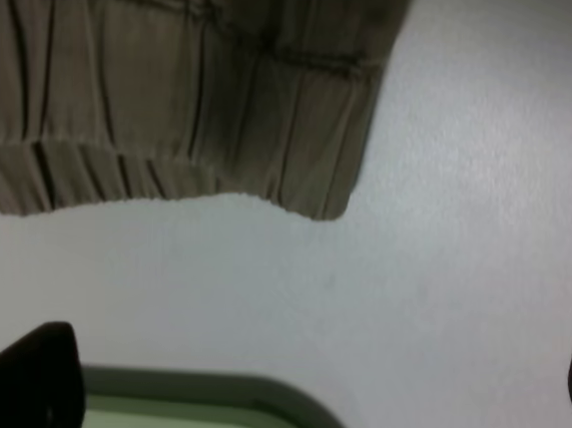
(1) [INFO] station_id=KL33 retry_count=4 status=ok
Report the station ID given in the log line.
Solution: The station ID is KL33.
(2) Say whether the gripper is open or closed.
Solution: The gripper looks open, with its dark fingertips far apart at the left and right edges.
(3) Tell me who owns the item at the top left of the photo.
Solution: I can't tell who owns it from the photo.
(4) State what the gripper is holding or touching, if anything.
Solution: The gripper doesn't appear to be holding or touching anything.
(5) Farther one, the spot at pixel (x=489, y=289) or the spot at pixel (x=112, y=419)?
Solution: spot at pixel (x=112, y=419)
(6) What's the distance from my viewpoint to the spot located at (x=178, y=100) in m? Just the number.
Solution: 0.154
